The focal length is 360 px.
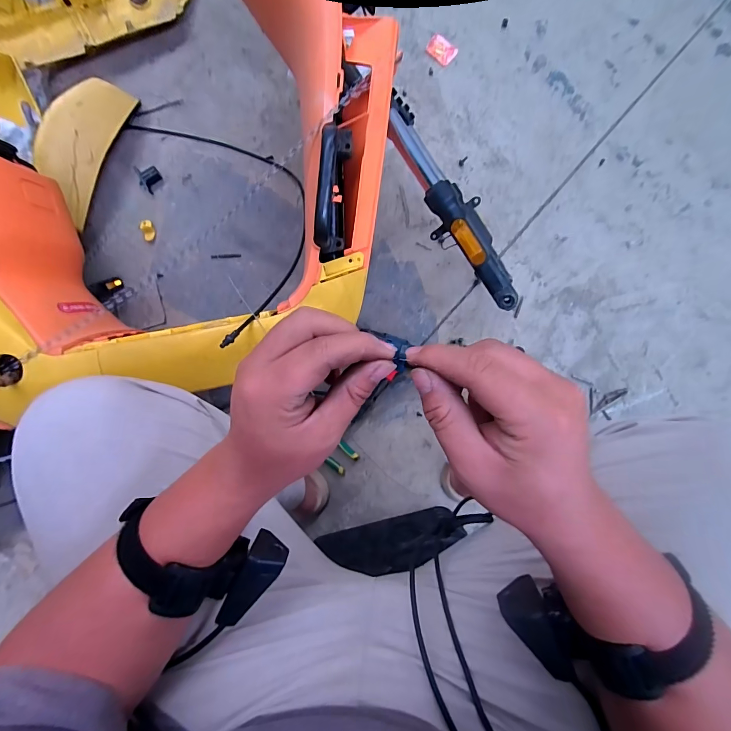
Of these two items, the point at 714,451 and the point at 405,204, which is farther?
the point at 405,204

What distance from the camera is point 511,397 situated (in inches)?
7.00

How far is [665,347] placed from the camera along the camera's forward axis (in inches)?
32.81

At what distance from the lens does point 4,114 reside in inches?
29.79

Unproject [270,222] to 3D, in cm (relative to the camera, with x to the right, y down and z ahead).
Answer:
(-21.6, -32.5, 82.5)

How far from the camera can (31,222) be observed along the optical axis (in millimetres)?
581

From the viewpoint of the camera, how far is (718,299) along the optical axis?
0.830 m

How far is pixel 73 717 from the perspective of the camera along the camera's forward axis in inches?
8.66

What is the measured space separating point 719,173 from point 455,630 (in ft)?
3.635

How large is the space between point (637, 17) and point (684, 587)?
1210 mm

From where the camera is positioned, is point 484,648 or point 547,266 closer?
point 484,648

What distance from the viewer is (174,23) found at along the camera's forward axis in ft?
2.784

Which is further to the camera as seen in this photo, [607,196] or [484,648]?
[607,196]

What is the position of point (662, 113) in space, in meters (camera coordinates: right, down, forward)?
(0.673, -0.571, 0.825)

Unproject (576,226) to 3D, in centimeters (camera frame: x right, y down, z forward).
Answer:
(47.5, -31.2, 81.8)

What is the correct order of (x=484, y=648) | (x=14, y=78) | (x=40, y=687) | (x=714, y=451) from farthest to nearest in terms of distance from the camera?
(x=14, y=78), (x=484, y=648), (x=714, y=451), (x=40, y=687)

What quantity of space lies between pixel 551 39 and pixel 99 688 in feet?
4.187

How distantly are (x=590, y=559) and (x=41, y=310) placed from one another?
74.0 cm

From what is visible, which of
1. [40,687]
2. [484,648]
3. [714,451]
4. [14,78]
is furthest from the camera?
[14,78]

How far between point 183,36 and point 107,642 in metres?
1.167

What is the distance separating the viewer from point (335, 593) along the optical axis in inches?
14.95

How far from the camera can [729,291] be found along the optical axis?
82.9 cm

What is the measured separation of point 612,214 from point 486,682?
36.08 inches
